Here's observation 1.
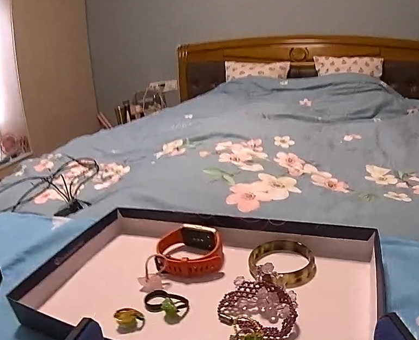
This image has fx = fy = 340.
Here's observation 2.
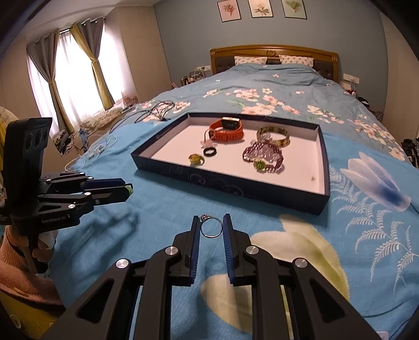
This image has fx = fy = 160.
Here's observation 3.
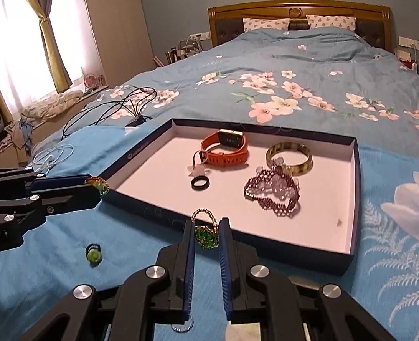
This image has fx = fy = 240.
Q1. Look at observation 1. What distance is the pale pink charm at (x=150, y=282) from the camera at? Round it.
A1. approx. 29 cm

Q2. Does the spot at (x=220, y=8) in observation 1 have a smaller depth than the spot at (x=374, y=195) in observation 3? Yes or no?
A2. no

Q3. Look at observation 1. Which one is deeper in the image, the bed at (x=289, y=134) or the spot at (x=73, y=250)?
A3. the bed at (x=289, y=134)

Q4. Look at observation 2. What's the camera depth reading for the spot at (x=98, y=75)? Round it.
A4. approx. 159 cm

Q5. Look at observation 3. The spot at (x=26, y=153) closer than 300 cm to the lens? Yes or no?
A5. yes

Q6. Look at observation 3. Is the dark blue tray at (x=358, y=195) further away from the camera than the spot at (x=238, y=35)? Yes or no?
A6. no

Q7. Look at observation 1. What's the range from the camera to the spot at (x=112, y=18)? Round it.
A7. approx. 267 cm

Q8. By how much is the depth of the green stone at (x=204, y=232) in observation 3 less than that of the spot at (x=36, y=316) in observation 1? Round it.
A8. 9 cm

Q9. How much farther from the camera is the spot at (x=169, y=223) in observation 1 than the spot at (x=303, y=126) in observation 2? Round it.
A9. 12 cm

